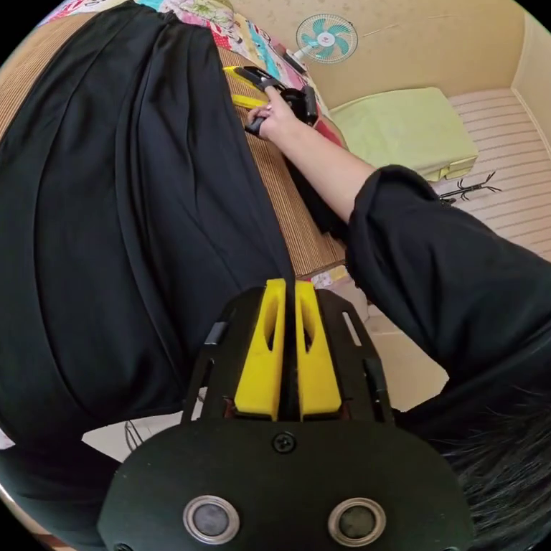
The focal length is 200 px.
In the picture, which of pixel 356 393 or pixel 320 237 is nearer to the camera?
pixel 356 393

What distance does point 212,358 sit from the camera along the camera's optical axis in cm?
7.6

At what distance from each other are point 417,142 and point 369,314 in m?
1.733

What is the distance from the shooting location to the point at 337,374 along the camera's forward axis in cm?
6.8

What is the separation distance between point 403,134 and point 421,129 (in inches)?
7.23

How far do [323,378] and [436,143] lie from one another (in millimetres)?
2115

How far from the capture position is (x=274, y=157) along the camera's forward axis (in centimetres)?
43.4

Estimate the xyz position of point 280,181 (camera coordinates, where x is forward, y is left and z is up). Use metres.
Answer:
(0.427, -0.008, 0.210)

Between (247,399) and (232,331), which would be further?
(232,331)

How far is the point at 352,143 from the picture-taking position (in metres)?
1.556

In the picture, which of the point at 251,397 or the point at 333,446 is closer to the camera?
the point at 333,446

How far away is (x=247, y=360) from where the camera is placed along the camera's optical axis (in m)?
0.075

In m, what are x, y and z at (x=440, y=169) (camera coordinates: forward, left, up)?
(1.312, -1.493, 1.009)

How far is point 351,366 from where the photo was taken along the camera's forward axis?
6.9cm

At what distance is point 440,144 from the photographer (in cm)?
114.6

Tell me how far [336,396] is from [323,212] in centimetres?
49.0

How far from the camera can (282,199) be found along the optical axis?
1.371 ft

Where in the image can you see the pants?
(111, 222)
